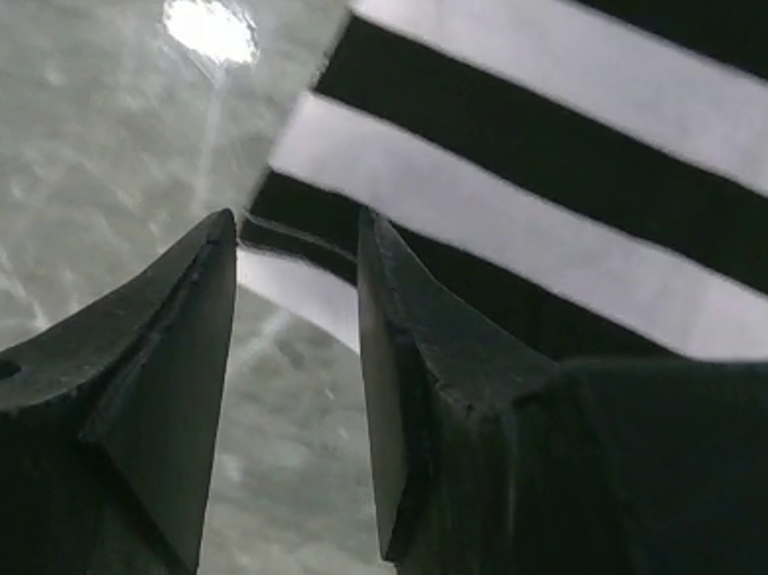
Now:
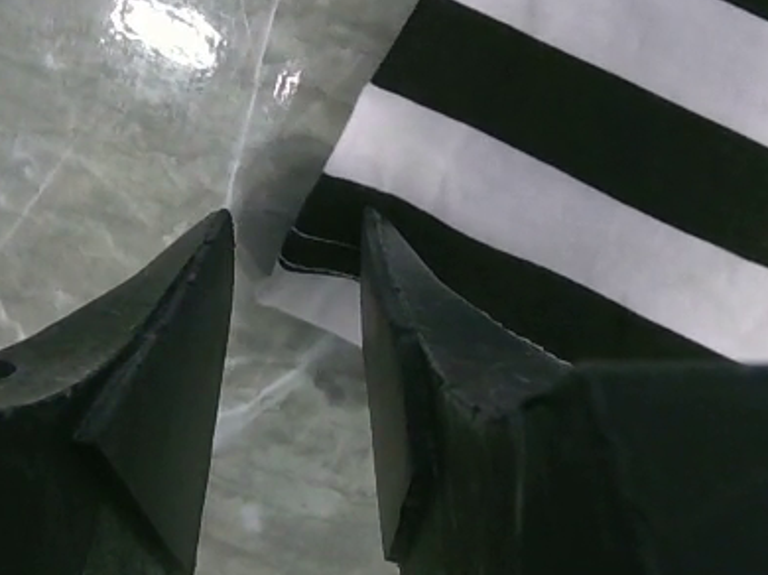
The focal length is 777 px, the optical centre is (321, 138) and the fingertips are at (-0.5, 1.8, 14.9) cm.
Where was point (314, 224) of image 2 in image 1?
[266, 211]
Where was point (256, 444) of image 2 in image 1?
[233, 403]
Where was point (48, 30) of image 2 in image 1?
[49, 51]
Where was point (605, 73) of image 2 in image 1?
[503, 81]
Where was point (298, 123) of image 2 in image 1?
[255, 126]
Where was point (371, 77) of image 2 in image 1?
[313, 87]
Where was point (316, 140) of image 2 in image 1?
[270, 141]
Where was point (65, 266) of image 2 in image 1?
[71, 249]
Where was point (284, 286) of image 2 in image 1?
[247, 267]
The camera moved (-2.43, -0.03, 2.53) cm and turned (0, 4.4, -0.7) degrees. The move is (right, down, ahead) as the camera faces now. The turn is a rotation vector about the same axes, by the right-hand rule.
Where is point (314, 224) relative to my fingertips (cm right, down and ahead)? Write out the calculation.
Same point in image 1: (266, 211)
Lens distortion: small
With the camera's turn undone = (266, 211) rotated by (0, -4.4, 0.7) degrees = (205, 211)
Disparity in x = 205 - 314 = -109 px
Pixels from centre = 205 - 321 = -116 px
Depth = (focal length * move right - pixels from centre * move ahead) / disparity = (777 * (-2.43) - (-116) * 2.53) / (-109) = (-1888.11 - (-293.48)) / (-109) = -1594.63 / (-109) = 14.6 cm
Right of the camera = (x - centre x) * depth / focal length = (314 - 321) * 14.6 / 777 = -0.1 cm
Down from the camera = (y - centre y) * depth / focal length = (224 - 138) * 14.6 / 777 = 1.6 cm
From the fingertips = (right, down, depth) - fingertips = (-0.1, 1.6, 14.6) - (-0.5, 1.8, 14.9) = (0.4, -0.2, -0.3) cm
Between the fingers? yes
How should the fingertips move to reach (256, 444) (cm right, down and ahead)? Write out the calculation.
Same point in image 1: (233, 403)
Lens distortion: small
With the camera's turn undone = (233, 403) rotated by (0, -4.4, 0.7) degrees = (169, 405)
Disparity in x = 169 - 256 = -87 px
Pixels from centre = 169 - 321 = -152 px
Depth = (focal length * move right - pixels from centre * move ahead) / disparity = (777 * (-2.43) - (-152) * 2.53) / (-87) = (-1888.11 - (-384.56)) / (-87) = -1503.55 / (-87) = 17.3 cm
Right of the camera = (x - centre x) * depth / focal length = (256 - 321) * 17.3 / 777 = -1.4 cm
Down from the camera = (y - centre y) * depth / focal length = (444 - 138) * 17.3 / 777 = 6.8 cm
From the fingertips = (right, down, depth) - fingertips = (-1.4, 6.8, 17.3) - (-0.5, 1.8, 14.9) = (-0.9, 5.0, 2.4) cm
Between the fingers? no
